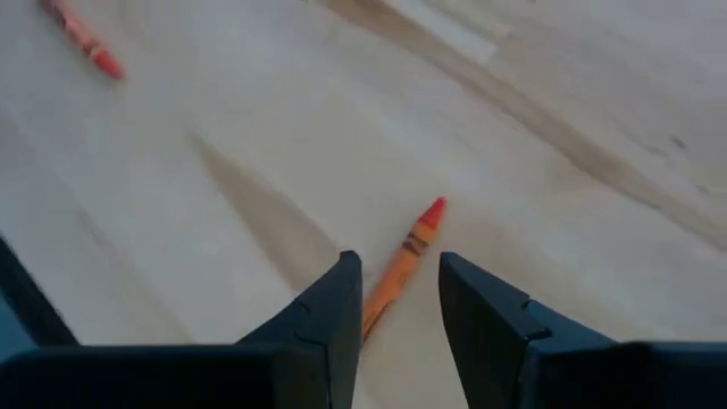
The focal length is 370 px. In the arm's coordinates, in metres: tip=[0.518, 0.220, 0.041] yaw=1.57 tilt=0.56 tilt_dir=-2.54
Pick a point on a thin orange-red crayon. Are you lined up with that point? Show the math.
Thin orange-red crayon: at (423, 233)
Spot straight below the gripper: (430, 260)
Offset right in the image ≈ -0.003 m
Offset up in the image ≈ 0.011 m
Image right, in the arm's axes = (cos(yaw), sin(yaw)) = (cos(1.57), sin(1.57)) = (0.001, 1.000)
Image up, in the arm's axes = (-sin(yaw), cos(yaw)) = (-1.000, 0.001)
Move = offset right × image right + offset up × image up = -0.003 × (0.001, 1.000) + 0.011 × (-1.000, 0.001) = (-0.011, -0.003) m
Target = tip + move = (0.518, 0.220) + (-0.011, -0.003) = (0.507, 0.217) m
Length of the move = √((-0.011)² + (-0.003)²) = 0.011 m
Lined up (within 0.02 m)? 0.011 < 0.02, so yes
